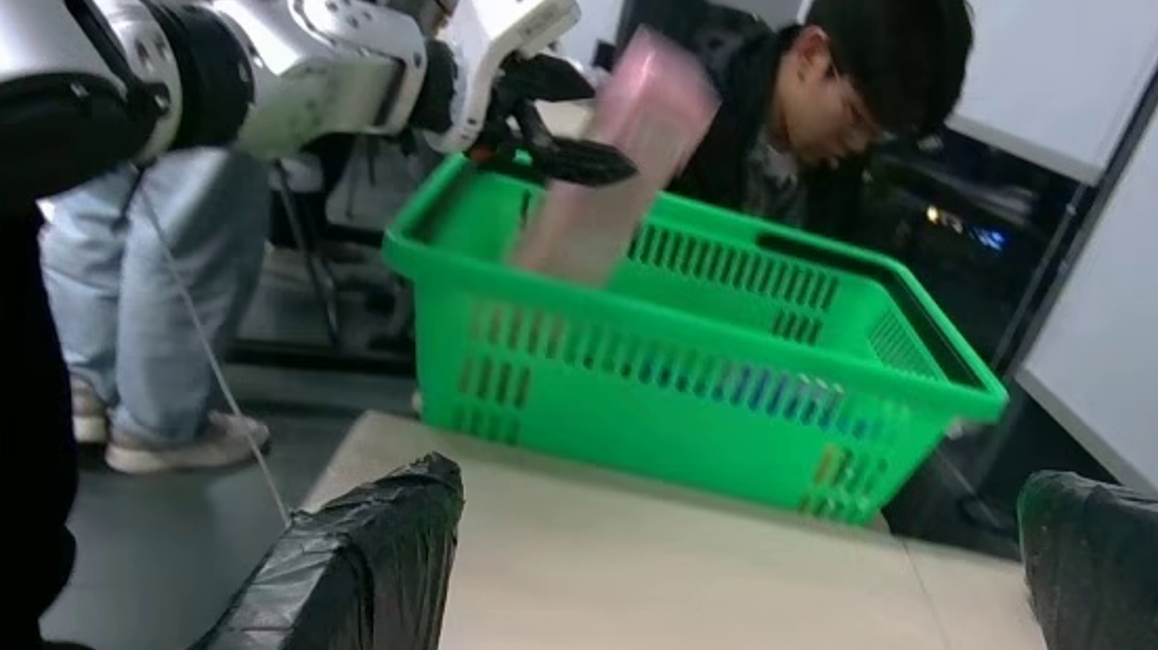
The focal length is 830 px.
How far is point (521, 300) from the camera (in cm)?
48.5
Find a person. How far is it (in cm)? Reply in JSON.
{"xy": [873, 78], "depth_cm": 96.3}
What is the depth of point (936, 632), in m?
0.501
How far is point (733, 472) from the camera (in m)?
0.567
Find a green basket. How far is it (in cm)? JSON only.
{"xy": [682, 353], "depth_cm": 52.3}
